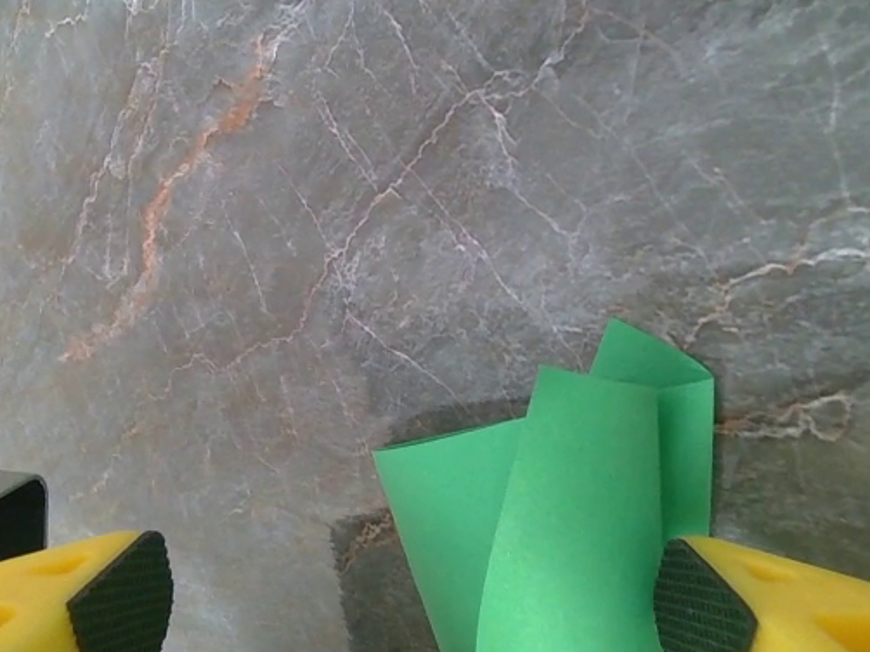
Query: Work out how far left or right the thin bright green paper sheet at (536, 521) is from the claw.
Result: Right 18 millimetres
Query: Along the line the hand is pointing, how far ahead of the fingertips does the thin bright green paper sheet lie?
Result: Approximately 7 millimetres
